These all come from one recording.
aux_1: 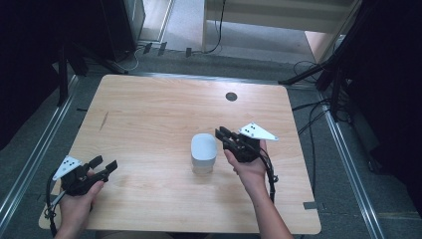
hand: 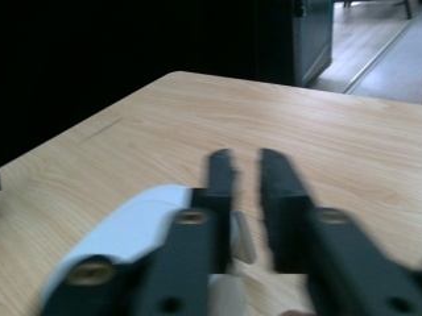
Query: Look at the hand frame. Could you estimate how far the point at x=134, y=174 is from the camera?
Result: around 37.6cm
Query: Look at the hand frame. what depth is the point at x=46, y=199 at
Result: around 37.1cm
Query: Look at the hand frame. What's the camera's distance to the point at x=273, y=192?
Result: around 8.1cm
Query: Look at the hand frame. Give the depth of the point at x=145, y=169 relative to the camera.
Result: around 37.9cm
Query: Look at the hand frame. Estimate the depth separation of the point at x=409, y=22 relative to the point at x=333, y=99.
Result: around 194.7cm
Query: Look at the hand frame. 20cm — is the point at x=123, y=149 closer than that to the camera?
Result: nope
